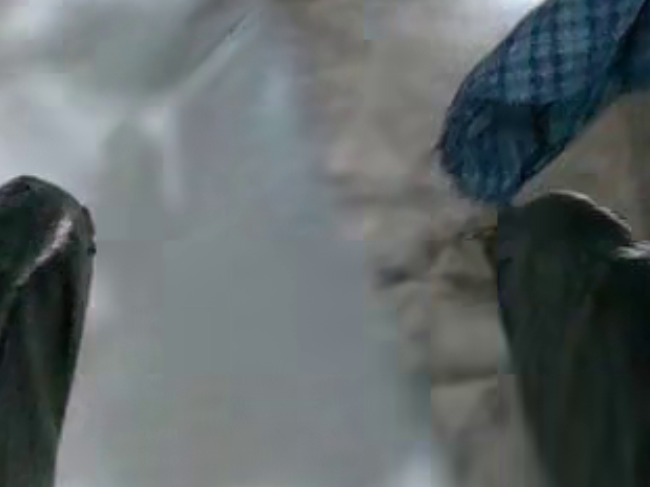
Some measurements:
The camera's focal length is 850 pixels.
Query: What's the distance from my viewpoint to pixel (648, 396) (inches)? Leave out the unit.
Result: 2.8
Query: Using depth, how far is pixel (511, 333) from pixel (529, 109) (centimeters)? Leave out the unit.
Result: 69.4
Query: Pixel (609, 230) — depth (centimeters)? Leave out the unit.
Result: 9.3
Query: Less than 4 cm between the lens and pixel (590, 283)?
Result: no
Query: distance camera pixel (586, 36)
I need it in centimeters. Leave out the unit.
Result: 70.9
